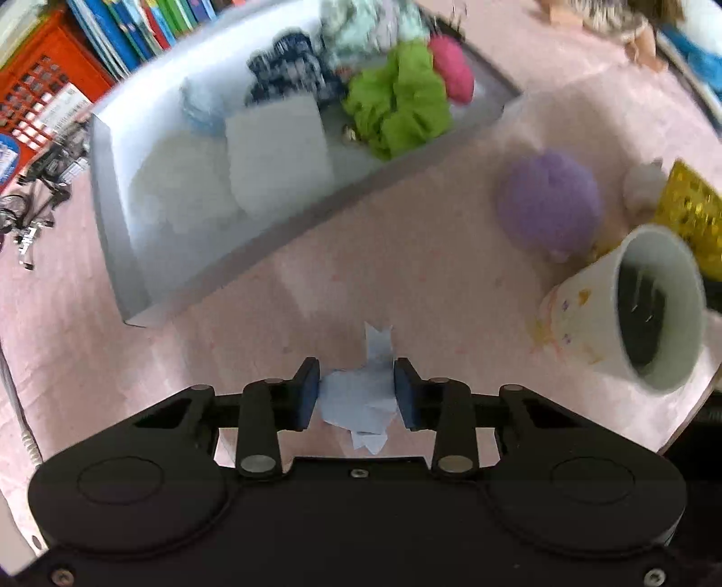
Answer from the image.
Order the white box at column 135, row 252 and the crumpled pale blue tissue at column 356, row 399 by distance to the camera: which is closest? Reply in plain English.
The crumpled pale blue tissue, by the look of it.
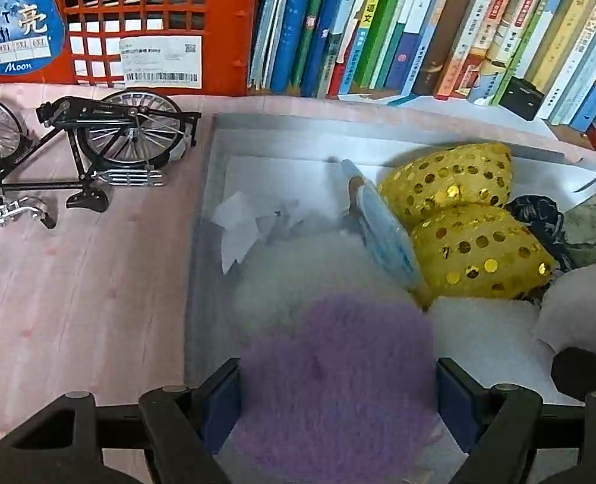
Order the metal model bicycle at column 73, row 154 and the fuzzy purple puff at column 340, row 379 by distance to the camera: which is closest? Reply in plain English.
The fuzzy purple puff, by the look of it.
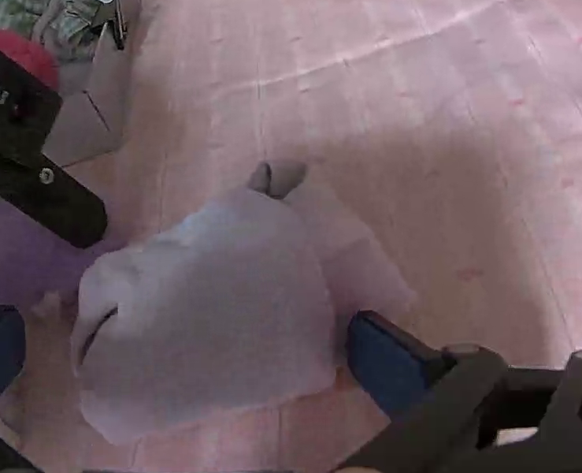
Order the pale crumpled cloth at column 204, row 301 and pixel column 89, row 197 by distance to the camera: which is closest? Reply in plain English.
The pale crumpled cloth at column 204, row 301, by the look of it.
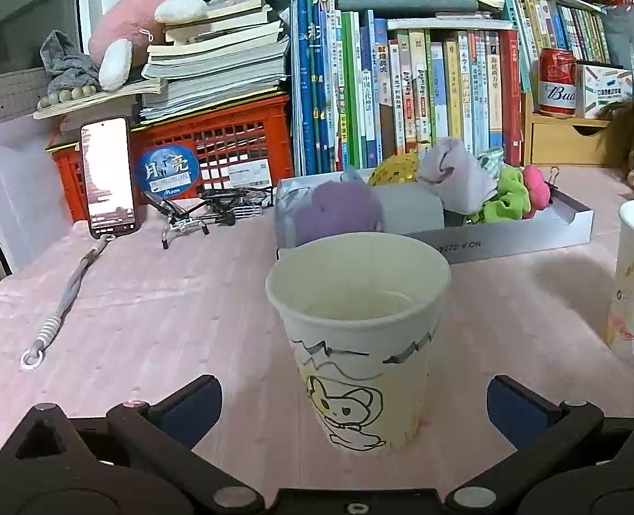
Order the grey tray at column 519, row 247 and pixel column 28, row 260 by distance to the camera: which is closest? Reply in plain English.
The grey tray at column 519, row 247, by the look of it.
